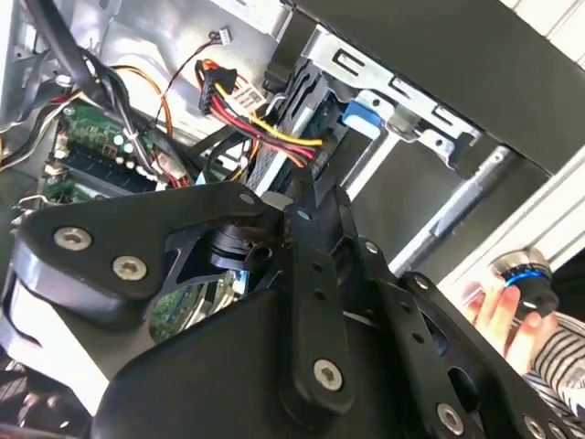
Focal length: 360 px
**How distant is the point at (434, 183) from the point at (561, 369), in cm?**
61.9 centimeters

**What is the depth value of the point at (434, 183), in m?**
0.217 meters

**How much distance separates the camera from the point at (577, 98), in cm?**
13.8 centimeters

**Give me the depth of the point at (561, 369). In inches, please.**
24.3 inches

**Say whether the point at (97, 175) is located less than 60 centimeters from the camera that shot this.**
yes

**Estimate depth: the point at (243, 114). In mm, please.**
170 millimeters

